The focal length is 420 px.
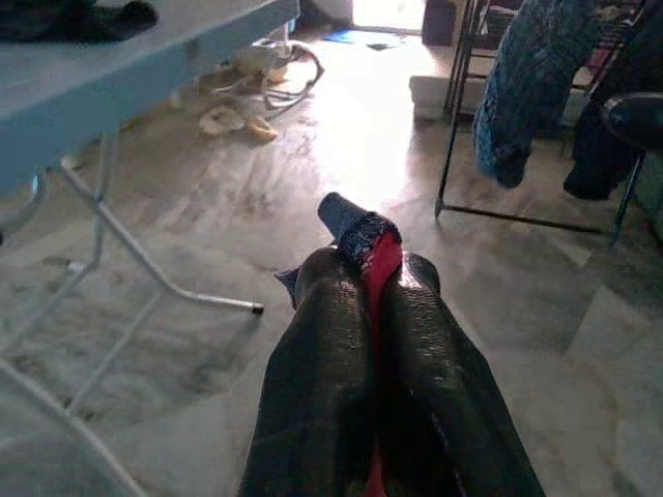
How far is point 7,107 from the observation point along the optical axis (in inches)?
9.39

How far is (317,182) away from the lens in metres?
1.452

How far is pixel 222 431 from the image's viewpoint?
0.823m

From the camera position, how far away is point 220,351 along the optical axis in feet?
3.094

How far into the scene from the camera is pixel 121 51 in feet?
1.144

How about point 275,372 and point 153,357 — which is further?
point 153,357

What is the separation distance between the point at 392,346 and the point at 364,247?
21 mm

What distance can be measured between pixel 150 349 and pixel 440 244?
808 mm

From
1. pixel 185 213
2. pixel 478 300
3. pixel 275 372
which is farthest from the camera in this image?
pixel 185 213

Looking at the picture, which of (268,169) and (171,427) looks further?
(268,169)

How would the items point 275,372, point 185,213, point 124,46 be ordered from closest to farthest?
point 275,372 → point 124,46 → point 185,213

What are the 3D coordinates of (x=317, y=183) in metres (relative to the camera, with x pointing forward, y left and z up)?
(1.446, 0.057, 0.230)

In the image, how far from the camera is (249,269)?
113.5 cm

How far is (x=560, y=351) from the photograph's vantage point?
934 millimetres

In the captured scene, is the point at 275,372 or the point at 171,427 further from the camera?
the point at 171,427

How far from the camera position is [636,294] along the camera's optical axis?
3.515 ft

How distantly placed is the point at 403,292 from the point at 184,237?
1.239 m

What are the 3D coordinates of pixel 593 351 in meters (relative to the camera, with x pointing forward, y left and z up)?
(0.934, -0.584, -0.228)

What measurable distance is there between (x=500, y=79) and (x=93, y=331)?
102.1 centimetres

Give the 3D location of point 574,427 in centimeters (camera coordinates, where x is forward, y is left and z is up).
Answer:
(82.8, -48.1, -35.3)

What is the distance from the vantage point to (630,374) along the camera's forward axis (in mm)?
897

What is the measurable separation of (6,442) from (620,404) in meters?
1.214

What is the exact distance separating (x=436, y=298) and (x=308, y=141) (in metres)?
1.675
